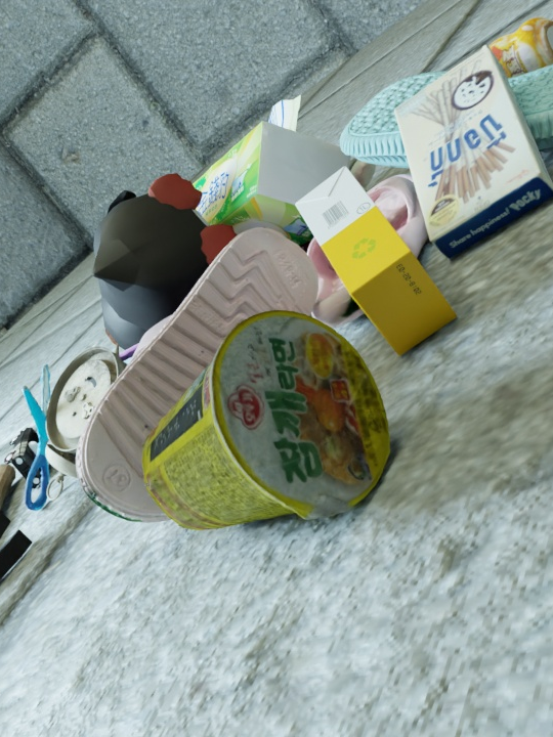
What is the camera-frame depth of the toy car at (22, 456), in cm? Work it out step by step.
Edge pixels: (33, 427), (15, 470)
Actual size across the view ≈ 4.7 cm
Size in pixels = sqrt((33 - 15)^2 + (470 - 427)^2) = 47 px
Focal length ≈ 940 px
Depth = focal length * actual size / size in pixels = 940 * 4.7 / 47 = 94.0 cm
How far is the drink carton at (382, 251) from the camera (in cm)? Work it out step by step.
Edge pixels: (316, 187), (431, 334)
Actual size across the view ≈ 11.5 cm
Size in pixels = sqrt((431 - 316)^2 + (334 - 187)^2) = 187 px
Depth = focal length * actual size / size in pixels = 940 * 11.5 / 187 = 57.8 cm
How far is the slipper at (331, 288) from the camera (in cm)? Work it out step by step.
Edge pixels: (314, 313), (422, 217)
Actual size across the view ≈ 11.0 cm
Size in pixels = sqrt((422 - 314)^2 + (313 - 217)^2) = 144 px
Depth = focal length * actual size / size in pixels = 940 * 11.0 / 144 = 71.8 cm
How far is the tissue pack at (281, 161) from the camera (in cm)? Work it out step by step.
Edge pixels: (195, 212), (297, 115)
Actual size across the view ≈ 14.3 cm
Size in pixels = sqrt((297 - 195)^2 + (212 - 115)^2) = 141 px
Depth = focal length * actual size / size in pixels = 940 * 14.3 / 141 = 95.3 cm
